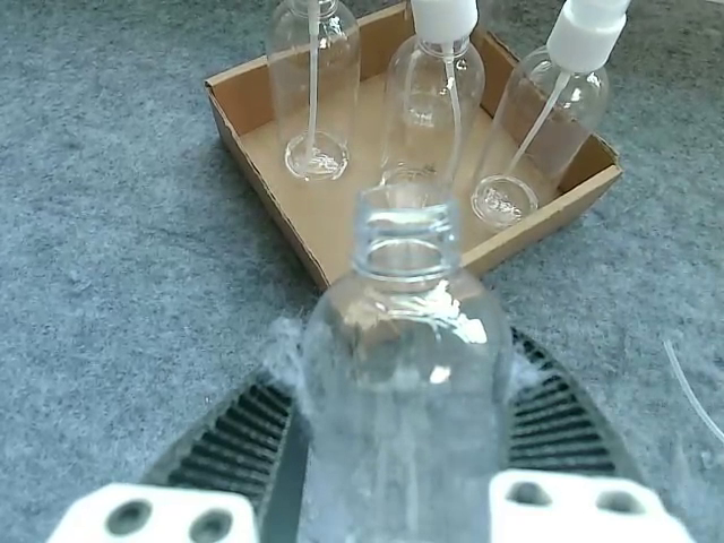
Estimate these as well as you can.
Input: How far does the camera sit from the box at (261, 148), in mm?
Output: about 296 mm
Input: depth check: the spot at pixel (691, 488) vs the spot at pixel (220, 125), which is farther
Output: the spot at pixel (220, 125)
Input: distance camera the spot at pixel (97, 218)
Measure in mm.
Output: about 271 mm
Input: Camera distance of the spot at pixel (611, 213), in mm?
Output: about 288 mm
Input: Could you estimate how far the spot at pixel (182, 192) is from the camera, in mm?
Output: about 281 mm
